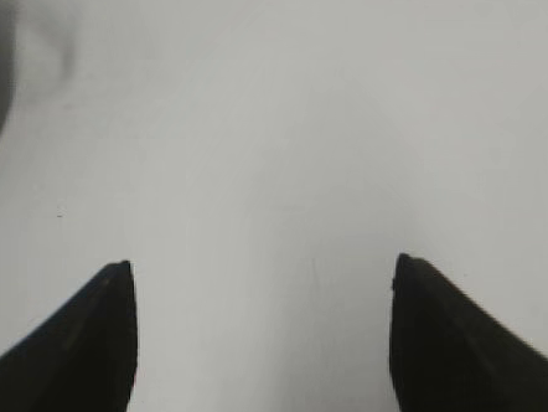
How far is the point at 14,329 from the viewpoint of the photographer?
14.29 inches

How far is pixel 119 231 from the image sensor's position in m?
0.40

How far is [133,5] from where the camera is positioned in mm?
514

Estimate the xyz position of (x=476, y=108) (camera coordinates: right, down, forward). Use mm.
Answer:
(142, -68, 425)

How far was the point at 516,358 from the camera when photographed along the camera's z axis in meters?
0.09

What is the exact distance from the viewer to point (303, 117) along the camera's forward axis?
434 millimetres

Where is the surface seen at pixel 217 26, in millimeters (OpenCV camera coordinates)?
(-46, -147, 491)

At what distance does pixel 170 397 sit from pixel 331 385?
87 mm

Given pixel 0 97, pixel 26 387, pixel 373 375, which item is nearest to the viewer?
pixel 26 387

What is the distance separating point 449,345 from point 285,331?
266 mm

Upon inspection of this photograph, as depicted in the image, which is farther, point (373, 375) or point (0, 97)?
point (0, 97)

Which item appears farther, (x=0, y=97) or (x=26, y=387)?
(x=0, y=97)

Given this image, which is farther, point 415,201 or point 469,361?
point 415,201

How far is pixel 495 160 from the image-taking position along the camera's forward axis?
1.315ft

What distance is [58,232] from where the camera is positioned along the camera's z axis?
1.304 ft

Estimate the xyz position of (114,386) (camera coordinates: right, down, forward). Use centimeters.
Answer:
(-2.7, 3.1, 10.6)

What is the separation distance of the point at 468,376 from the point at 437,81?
38.6 centimetres

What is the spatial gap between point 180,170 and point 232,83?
8.6cm

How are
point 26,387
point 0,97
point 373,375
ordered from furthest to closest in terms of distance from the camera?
point 0,97
point 373,375
point 26,387

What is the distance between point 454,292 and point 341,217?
0.932 ft

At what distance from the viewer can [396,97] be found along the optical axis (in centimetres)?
43.7

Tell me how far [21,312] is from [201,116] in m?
0.18

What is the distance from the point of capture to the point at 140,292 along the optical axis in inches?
14.59
